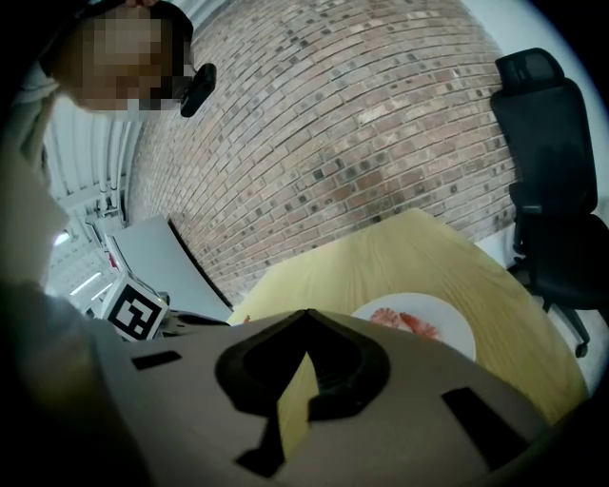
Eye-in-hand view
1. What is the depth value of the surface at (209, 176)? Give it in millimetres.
It's 761 millimetres away.
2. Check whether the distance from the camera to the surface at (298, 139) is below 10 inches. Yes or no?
No
